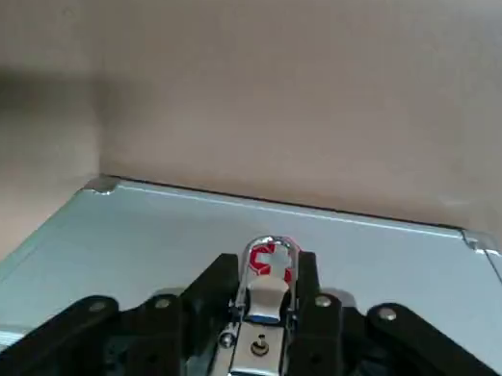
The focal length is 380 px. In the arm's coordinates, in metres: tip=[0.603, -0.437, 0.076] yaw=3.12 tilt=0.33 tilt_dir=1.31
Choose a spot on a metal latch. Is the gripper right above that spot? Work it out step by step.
Metal latch: pixel (262, 299)
Where the gripper would land: (266, 271)
Gap right in the picture ≈ 0.001 m
Gap up in the picture ≈ 0.002 m
Picture right, in the arm's axes = (cos(yaw), sin(yaw)) = (cos(3.12), sin(3.12)) = (-1.000, 0.022)
Picture up, in the arm's axes = (-sin(yaw), cos(yaw)) = (-0.022, -1.000)
Move = gap right · picture right + gap up · picture up = 0.001 · (-1.000, 0.022) + 0.002 · (-0.022, -1.000) = (-0.001, -0.002) m
Target = tip + move = (0.603, -0.437) + (-0.001, -0.002) = (0.602, -0.439) m
Length of the move = √((-0.001)² + (-0.002)²) = 0.002 m
Lined up (within 0.02 m)? 0.002 < 0.02, so yes
